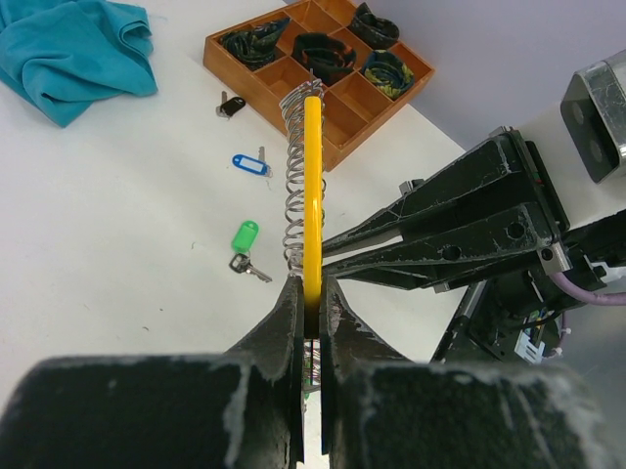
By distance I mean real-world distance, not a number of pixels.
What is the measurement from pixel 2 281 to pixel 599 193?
46.4 cm

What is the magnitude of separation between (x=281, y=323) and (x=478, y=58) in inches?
29.00

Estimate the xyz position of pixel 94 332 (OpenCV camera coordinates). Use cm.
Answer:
(-21.4, 9.4, 36.0)

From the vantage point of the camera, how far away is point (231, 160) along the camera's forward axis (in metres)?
0.514

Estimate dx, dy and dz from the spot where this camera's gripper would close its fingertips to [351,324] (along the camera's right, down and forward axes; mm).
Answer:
(10, 3, -54)

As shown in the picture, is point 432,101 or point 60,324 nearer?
point 60,324

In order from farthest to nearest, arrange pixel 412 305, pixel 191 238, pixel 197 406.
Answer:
pixel 412 305 > pixel 191 238 > pixel 197 406

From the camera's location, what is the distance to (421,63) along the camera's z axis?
726mm

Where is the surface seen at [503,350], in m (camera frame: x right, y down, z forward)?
(0.249, 0.158, 0.512)

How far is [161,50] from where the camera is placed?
0.566 metres

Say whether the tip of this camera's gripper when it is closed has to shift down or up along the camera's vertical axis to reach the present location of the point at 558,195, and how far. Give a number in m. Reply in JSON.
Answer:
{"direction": "up", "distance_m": 0.038}

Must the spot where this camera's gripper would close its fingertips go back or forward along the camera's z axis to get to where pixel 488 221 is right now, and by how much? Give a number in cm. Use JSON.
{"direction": "forward", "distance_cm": 3.6}

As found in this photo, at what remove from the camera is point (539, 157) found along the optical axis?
191 millimetres

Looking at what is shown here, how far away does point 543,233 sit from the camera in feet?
0.574

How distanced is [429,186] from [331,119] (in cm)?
43.9

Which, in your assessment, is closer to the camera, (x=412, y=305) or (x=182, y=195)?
(x=182, y=195)

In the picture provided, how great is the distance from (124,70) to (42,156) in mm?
147

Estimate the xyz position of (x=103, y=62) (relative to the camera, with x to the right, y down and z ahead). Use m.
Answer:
(-0.271, -0.216, 0.474)

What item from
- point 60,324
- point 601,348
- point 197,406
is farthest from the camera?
point 601,348

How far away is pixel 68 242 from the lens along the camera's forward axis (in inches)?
15.36

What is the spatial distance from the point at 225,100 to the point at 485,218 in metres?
0.475

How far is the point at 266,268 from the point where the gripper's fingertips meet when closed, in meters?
0.314

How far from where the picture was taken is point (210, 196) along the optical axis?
1.561 ft

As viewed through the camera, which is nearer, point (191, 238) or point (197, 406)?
point (197, 406)

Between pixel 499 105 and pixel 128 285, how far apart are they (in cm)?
68.7

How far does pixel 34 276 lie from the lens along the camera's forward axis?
364 mm

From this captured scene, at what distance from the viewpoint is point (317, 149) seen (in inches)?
4.92
